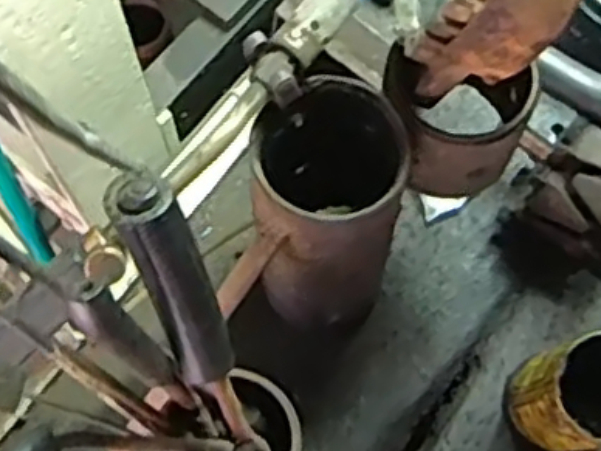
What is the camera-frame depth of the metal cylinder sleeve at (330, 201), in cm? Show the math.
Edge pixels: (325, 74), (325, 330)
Real span across the view: about 16.6 cm
Apparent span = 330 - 74 = 256 px
Focal length: about 900 px
Distance from the camera = focal length * real span / apparent span = 900 * 16.6 / 256 = 58.4 cm
